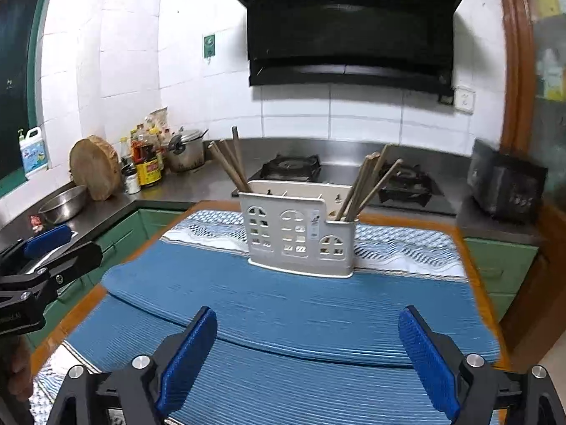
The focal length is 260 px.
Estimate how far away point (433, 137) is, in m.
0.998
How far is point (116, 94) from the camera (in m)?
0.838
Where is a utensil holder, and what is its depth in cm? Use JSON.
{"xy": [291, 236], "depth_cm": 40.9}
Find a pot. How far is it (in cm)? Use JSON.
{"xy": [185, 155], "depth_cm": 108.2}
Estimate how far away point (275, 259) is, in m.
0.444
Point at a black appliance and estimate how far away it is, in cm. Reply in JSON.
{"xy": [507, 185], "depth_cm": 61.0}
